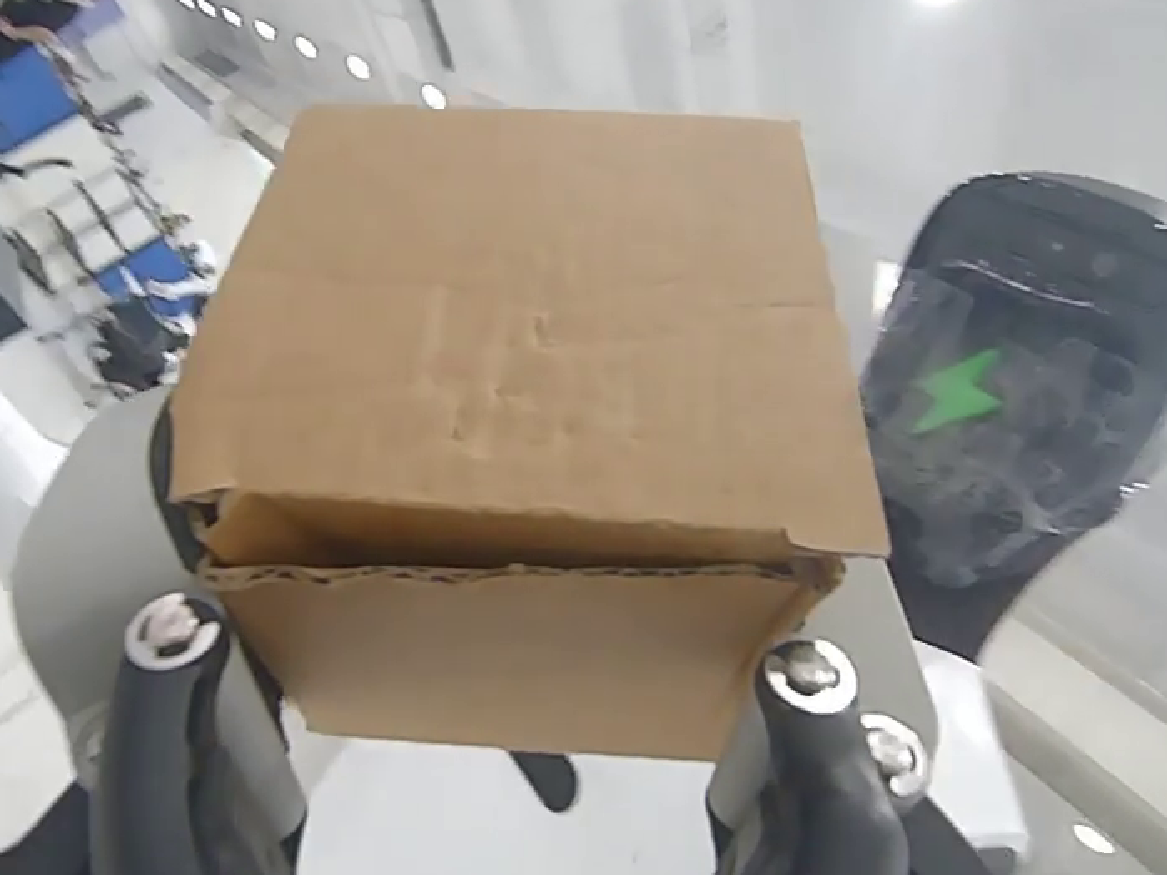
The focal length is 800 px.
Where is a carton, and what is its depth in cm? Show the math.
Location: (525, 363)
Opposite edges: (170, 410), (867, 448)
Size in pixels = √((867 − 170)² + (448 − 410)²) = 698 px
Actual size ≈ 7.6 cm
Depth = focal length × actual size ÷ size in pixels = 800 × 7.6 ÷ 698 = 8.7 cm
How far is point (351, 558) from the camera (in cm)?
9.2
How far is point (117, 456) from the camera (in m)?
0.094
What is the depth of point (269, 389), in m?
0.089
